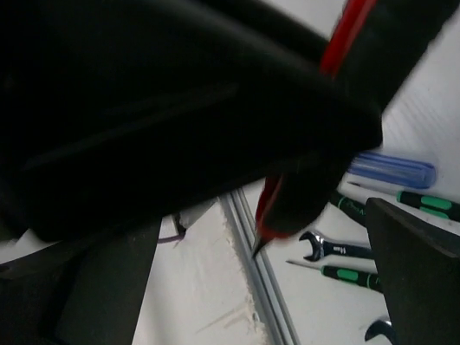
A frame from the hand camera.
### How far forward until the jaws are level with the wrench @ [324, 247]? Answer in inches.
2.3 inches

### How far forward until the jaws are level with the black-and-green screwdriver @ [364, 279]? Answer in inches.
0.9 inches

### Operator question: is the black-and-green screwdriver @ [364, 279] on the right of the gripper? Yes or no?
yes

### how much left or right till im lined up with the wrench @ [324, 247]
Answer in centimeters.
5.5 centimeters to the right

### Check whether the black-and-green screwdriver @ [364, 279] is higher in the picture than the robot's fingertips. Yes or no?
no

